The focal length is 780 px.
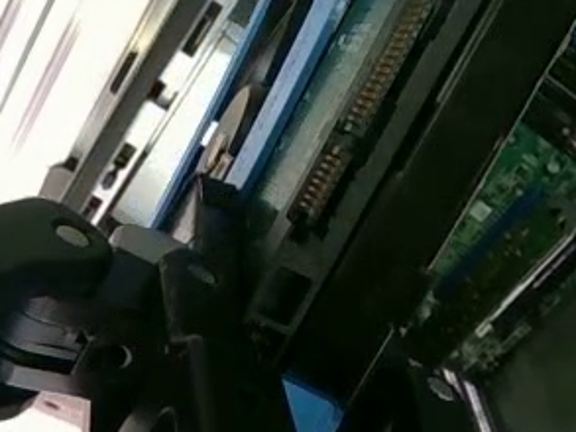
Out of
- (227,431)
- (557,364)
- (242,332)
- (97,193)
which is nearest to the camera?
(227,431)

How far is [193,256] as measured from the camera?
0.122m

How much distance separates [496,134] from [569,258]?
0.497 meters

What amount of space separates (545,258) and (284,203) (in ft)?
1.356

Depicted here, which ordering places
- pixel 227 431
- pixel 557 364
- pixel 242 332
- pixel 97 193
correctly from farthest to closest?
pixel 557 364
pixel 97 193
pixel 242 332
pixel 227 431

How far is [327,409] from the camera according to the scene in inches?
4.75

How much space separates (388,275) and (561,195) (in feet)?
1.474

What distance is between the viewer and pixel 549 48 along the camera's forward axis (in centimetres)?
11.4

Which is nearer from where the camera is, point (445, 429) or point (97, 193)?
point (445, 429)

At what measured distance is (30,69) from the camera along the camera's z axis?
534mm

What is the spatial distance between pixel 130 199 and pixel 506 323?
1.090 feet

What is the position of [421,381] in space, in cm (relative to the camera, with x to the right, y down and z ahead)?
(2.1, 2.6, 12.1)

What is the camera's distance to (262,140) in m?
0.160

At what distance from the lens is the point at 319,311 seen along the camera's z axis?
4.68 inches

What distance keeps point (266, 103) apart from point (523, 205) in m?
0.411

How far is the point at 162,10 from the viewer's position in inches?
20.44

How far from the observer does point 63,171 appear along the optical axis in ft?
1.848

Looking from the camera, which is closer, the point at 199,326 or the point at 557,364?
the point at 199,326

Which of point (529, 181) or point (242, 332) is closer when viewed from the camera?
point (242, 332)

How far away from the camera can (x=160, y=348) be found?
0.354 feet

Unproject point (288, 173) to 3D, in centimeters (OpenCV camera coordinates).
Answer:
(0.0, -0.7, 13.3)

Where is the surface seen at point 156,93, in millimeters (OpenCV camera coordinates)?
(-62, -57, 369)

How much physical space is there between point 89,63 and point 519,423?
387 millimetres
